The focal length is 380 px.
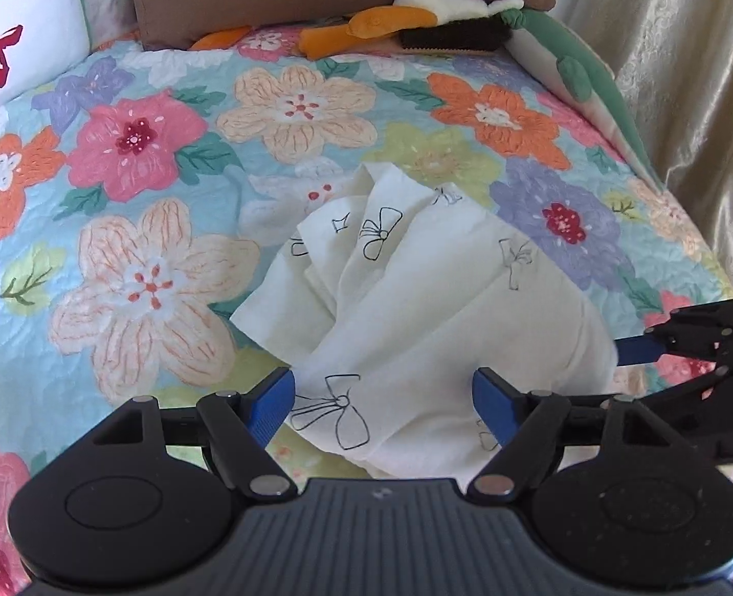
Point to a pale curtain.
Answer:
(707, 97)

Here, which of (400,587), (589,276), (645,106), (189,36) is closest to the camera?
(400,587)

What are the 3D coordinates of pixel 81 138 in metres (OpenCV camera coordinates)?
(-0.291, -0.157, 0.280)

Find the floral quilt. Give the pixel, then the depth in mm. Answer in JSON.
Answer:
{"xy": [135, 138], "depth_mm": 288}

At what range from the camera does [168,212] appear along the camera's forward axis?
0.248 m

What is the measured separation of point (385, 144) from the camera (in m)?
0.333

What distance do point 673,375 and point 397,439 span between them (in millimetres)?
262

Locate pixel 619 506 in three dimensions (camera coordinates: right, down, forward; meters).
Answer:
(0.042, 0.036, 0.047)

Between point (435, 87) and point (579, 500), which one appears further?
point (435, 87)

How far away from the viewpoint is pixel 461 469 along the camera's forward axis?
145mm

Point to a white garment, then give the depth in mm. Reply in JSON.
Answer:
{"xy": [426, 302], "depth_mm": 152}

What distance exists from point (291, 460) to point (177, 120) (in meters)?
0.308

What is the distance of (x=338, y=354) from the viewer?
0.148m

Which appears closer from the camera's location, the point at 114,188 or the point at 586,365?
the point at 586,365

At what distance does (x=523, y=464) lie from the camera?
0.215 feet

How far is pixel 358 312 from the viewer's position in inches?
5.90

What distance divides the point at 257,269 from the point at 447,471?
0.170 metres

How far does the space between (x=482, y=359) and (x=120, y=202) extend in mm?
281

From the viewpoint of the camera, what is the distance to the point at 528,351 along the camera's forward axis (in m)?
0.156

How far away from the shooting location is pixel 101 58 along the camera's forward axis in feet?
1.105
